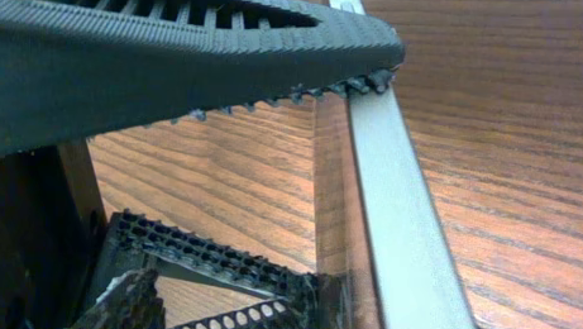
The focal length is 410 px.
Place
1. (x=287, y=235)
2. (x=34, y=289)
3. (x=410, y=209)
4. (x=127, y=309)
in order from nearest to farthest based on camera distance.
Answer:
1. (x=410, y=209)
2. (x=127, y=309)
3. (x=34, y=289)
4. (x=287, y=235)

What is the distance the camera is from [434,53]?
0.233 m

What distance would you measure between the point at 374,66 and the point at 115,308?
0.064 m

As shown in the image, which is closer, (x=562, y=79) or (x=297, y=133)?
(x=562, y=79)

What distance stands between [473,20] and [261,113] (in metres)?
0.131

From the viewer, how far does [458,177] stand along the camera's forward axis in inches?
8.64

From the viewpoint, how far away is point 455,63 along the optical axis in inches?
8.96

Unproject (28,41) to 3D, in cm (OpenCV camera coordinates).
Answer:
(-2.9, -1.4, 4.2)

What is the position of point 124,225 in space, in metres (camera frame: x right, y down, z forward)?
(-0.057, 0.021, 0.136)

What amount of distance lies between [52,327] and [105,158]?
0.232 m

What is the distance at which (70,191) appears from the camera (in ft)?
0.350

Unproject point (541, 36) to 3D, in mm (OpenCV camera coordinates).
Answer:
(123, -64, 215)

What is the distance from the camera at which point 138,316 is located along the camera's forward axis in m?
0.079

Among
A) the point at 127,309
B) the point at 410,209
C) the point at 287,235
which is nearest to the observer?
the point at 410,209

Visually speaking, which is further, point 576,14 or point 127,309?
point 576,14

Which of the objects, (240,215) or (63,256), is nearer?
(63,256)

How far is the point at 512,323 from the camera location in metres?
0.202

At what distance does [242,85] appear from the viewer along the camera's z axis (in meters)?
0.059

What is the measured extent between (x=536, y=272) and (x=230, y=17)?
0.627ft

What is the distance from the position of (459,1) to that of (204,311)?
0.237 metres

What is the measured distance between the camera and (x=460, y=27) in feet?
0.754

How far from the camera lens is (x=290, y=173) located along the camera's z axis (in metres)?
0.254

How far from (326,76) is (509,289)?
0.182 metres
